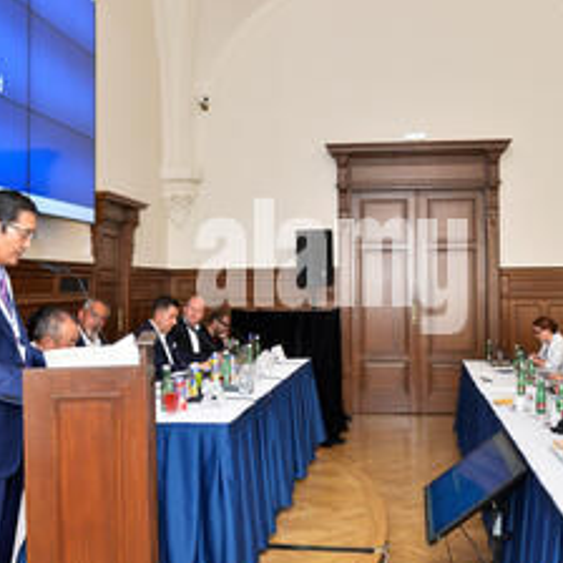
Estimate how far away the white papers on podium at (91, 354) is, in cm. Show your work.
Opposite edges: (43, 355), (139, 349)
Actual span ≈ 32.9 cm
Span in the image = √((139 - 43)² + (355 - 349)²) = 96 px
Focal length ≈ 700 px
Depth = focal length × actual span / span in the image = 700 × 32.9 / 96 = 239.9 cm
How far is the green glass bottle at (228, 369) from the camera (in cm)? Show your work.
Opposite edges: (226, 350), (227, 388)
Actual span ≈ 23.1 cm
Span in the image = √((227 - 226)² + (388 - 350)²) = 38 px
Depth = focal length × actual span / span in the image = 700 × 23.1 / 38 = 425.5 cm
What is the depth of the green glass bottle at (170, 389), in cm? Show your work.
Opposite edges: (167, 368), (170, 412)
Actual span ≈ 22.0 cm
Span in the image = √((170 - 167)² + (412 - 368)²) = 44 px
Depth = focal length × actual span / span in the image = 700 × 22.0 / 44 = 350.0 cm
